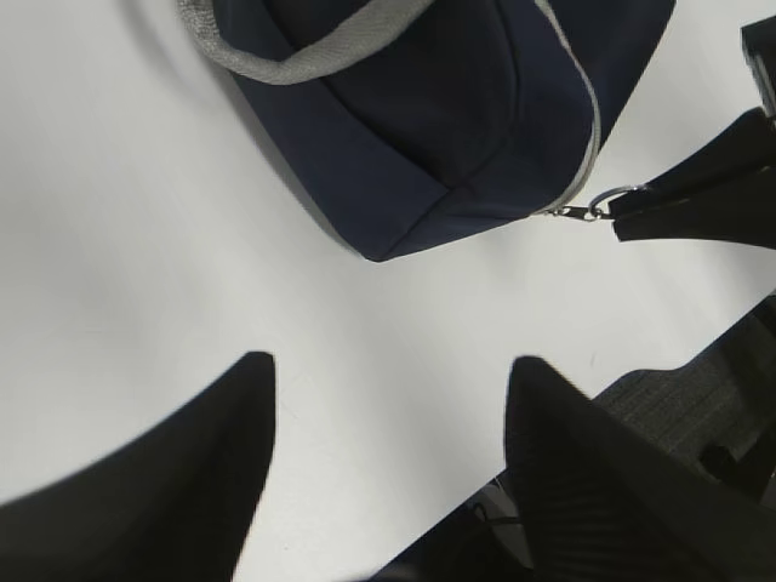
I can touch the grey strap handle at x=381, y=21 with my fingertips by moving six millimetres to the left, eighty-two millimetres up and one hundred thirty-nine millimetres forward.
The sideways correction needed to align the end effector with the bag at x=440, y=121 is seventeen millimetres to the right.
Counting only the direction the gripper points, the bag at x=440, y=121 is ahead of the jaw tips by one hundred forty-three millimetres.
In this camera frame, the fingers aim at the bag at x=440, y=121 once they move up.
